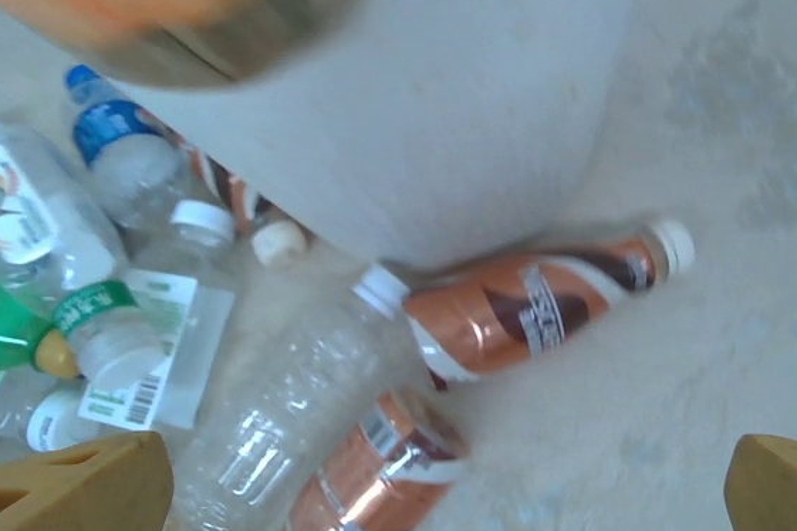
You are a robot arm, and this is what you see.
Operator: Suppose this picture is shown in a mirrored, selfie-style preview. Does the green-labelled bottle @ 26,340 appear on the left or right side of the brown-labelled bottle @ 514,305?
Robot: right
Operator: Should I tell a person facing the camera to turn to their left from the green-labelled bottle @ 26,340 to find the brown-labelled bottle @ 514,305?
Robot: yes
